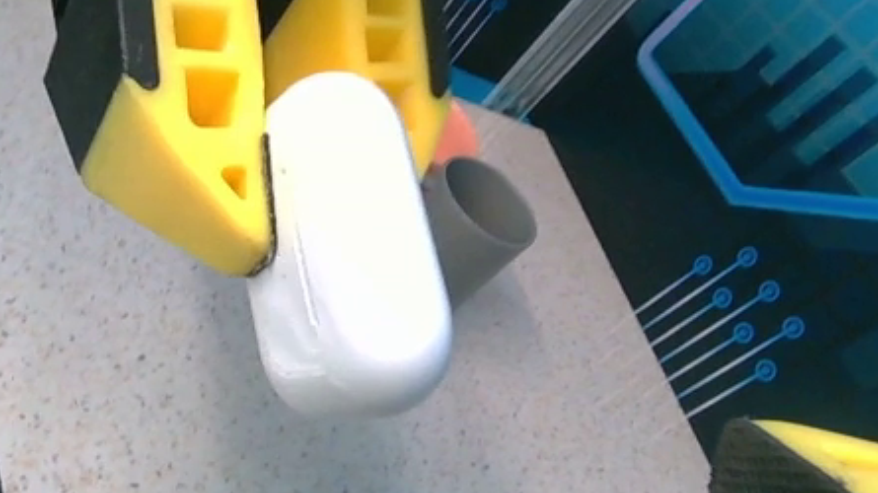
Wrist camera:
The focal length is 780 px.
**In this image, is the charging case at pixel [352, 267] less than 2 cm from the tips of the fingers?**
No

